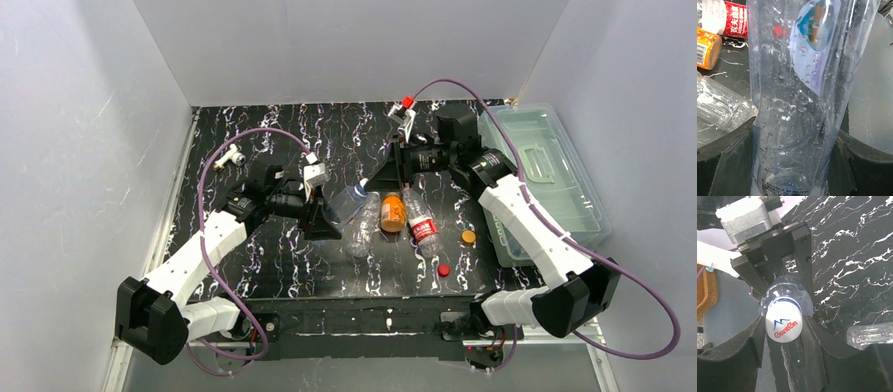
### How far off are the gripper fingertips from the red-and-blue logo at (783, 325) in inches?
about 0.3 inches

